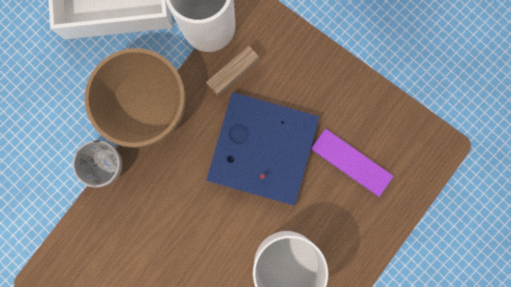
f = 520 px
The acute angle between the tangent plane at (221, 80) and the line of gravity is 90°.
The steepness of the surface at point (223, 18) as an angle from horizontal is 90°.
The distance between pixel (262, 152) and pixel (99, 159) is 20.2 cm.
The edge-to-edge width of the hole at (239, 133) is 2.6 cm.
